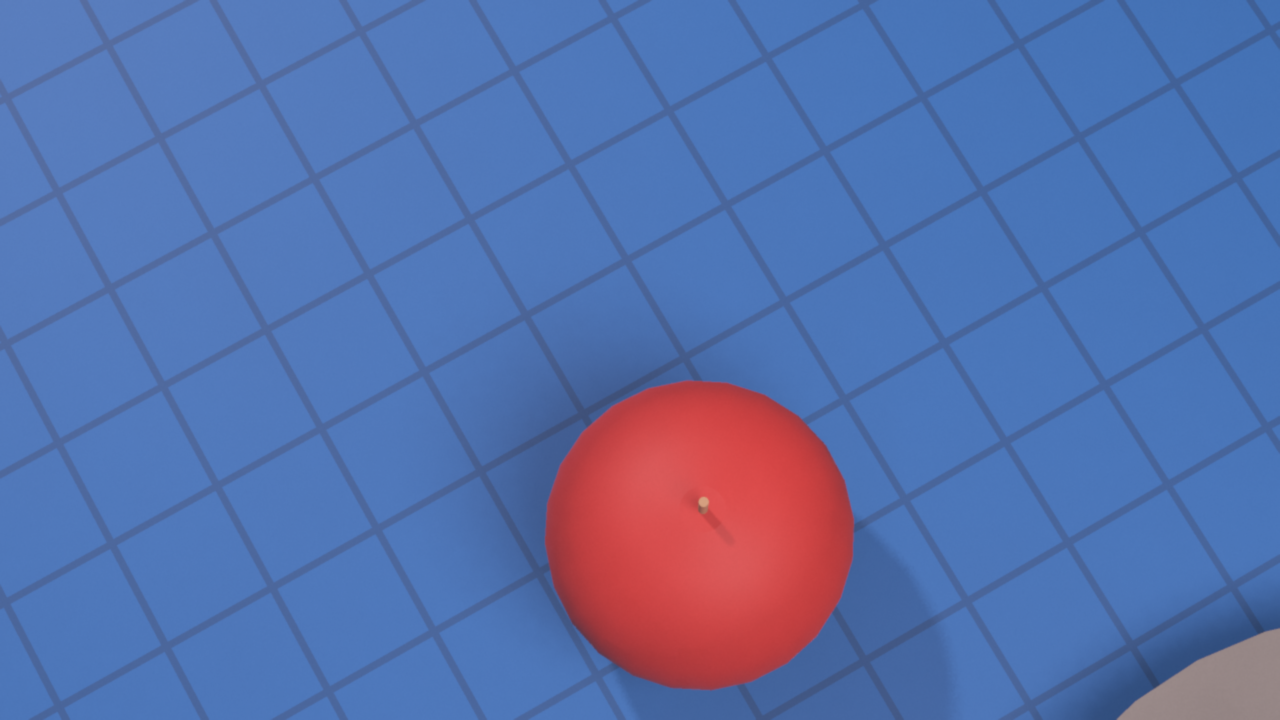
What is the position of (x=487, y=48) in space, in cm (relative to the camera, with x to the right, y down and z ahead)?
(-4.5, -9.2, 73.9)

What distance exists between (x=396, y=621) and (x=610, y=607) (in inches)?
3.42

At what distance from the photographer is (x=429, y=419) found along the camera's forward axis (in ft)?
2.34

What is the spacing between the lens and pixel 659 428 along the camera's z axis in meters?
0.64

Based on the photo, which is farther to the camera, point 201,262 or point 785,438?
point 201,262

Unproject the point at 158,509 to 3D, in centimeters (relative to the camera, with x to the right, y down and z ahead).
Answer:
(-13.6, 4.2, 70.7)

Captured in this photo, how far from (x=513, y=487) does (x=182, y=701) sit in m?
0.11

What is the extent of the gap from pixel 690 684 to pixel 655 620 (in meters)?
0.03

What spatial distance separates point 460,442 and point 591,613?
8.8cm

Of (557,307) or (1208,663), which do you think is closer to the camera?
(1208,663)

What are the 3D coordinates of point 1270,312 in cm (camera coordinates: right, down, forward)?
(18.1, -1.4, 72.1)

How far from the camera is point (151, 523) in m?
0.71

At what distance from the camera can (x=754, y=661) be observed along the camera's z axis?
0.64 m

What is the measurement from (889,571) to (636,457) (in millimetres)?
102

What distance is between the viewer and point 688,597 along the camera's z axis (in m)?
0.63

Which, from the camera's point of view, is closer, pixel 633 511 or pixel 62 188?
pixel 633 511

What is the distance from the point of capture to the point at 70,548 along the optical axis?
70.4 cm

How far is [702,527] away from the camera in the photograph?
0.63 m

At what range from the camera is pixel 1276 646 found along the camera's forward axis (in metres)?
0.67

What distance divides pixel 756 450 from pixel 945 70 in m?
0.16

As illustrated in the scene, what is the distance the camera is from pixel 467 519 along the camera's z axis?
2.317ft
